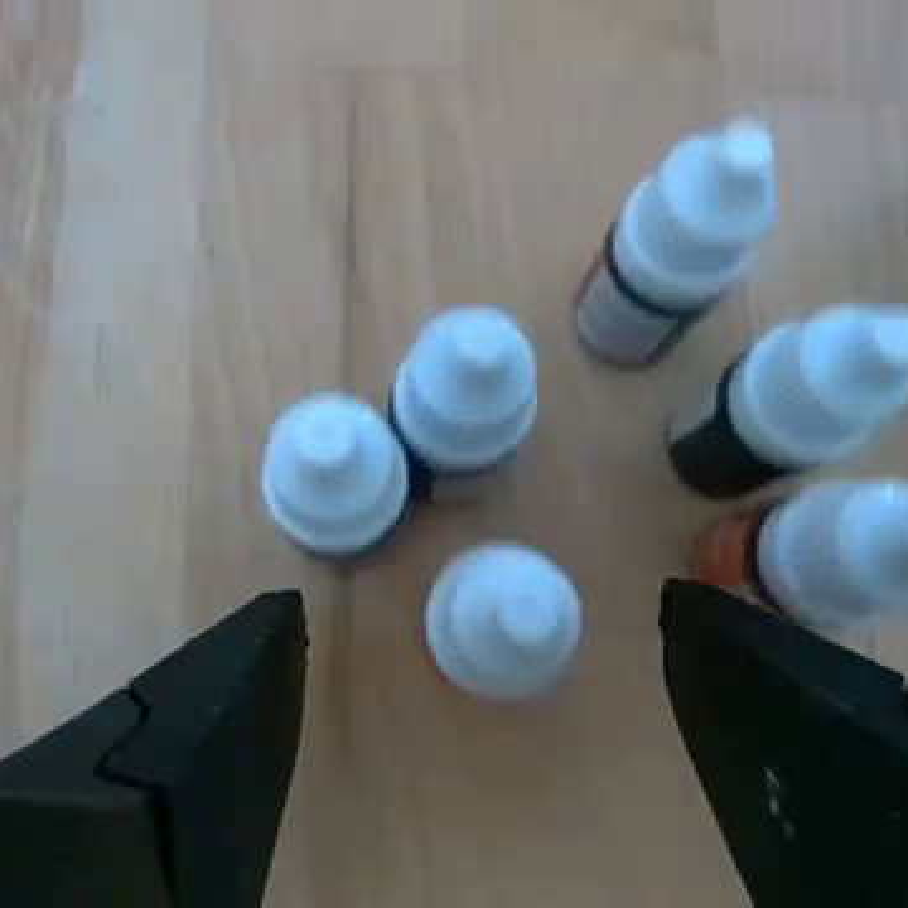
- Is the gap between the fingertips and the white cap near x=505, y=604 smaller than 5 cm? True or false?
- True
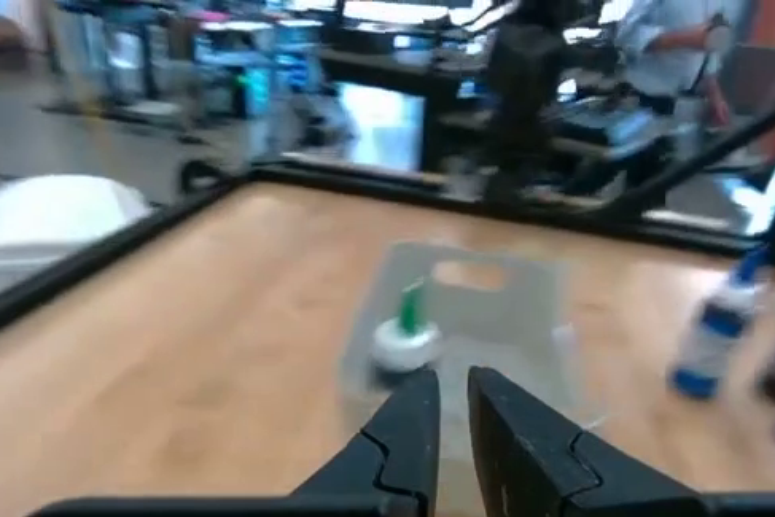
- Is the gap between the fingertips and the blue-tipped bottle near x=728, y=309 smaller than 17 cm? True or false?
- False
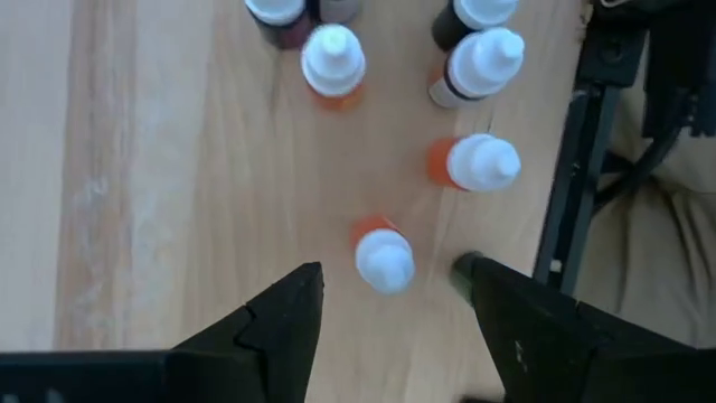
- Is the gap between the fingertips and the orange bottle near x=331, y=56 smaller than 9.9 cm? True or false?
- True
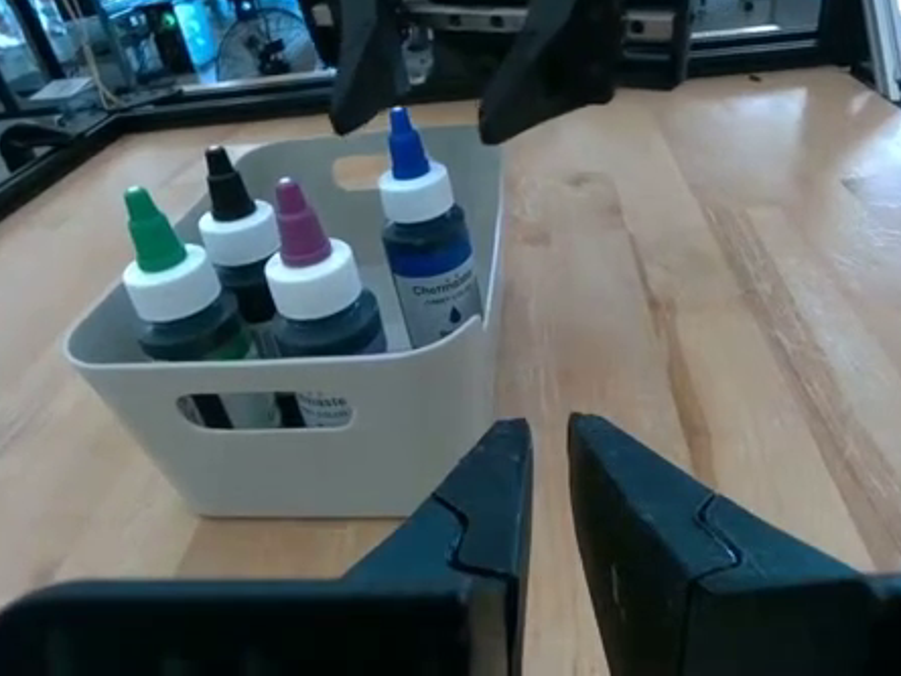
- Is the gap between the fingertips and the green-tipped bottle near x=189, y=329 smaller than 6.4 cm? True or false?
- False
